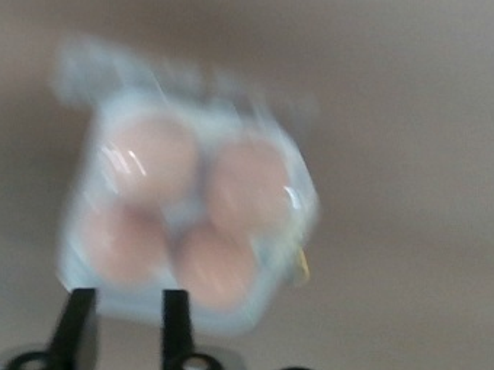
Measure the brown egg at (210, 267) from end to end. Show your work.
Physical size ≈ 3.8 cm
Endpoints: (178, 255), (252, 282)
Size in the image = √((252 − 178)² + (282 − 255)²) = 79 px
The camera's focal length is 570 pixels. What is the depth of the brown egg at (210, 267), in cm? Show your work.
Distance from the camera = focal length × physical size ÷ size in the image = 570 × 3.8 ÷ 79 = 27.4 cm
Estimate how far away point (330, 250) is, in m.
0.347
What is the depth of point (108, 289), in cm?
27.7
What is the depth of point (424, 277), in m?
0.367
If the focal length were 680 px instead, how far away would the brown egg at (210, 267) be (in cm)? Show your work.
Distance from the camera = focal length × physical size ÷ size in the image = 680 × 3.8 ÷ 79 = 32.7 cm
